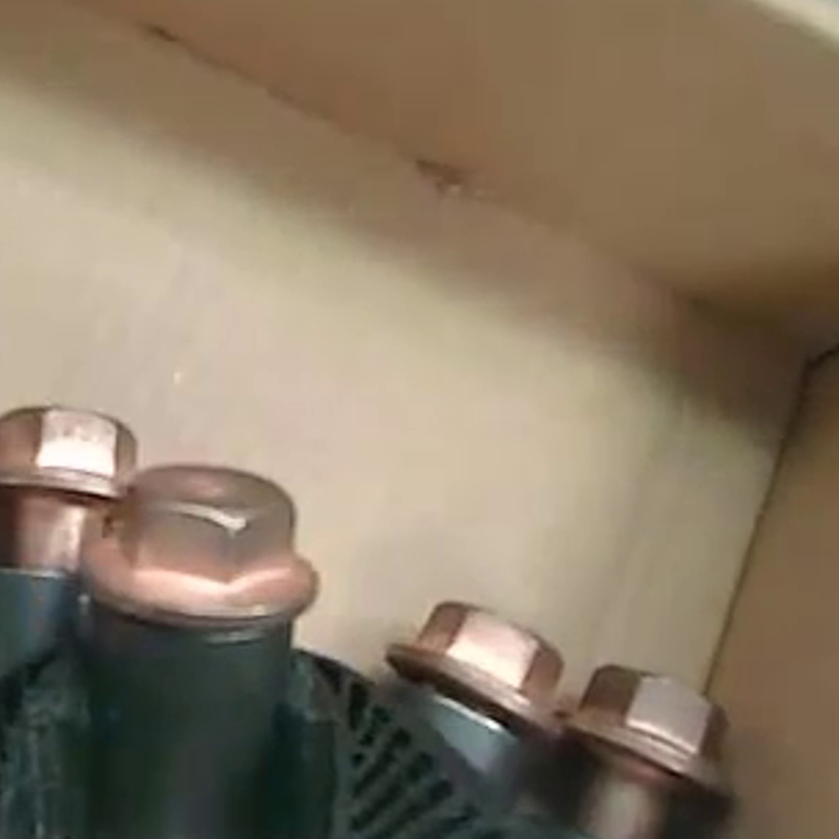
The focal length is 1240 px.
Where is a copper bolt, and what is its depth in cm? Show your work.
Position in the image: (62, 465)
Opposite edges: (8, 539), (86, 412)
Size in the image = √((86 − 8)² + (539 − 412)²) = 149 px
True size ≈ 1.6 cm
Depth = focal length × true size / size in the image = 1240 × 1.6 / 149 = 13.3 cm
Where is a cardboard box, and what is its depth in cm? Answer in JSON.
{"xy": [282, 120], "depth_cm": 16.1}
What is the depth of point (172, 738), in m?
0.11
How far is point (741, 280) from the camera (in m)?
0.15
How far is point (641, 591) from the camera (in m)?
0.15
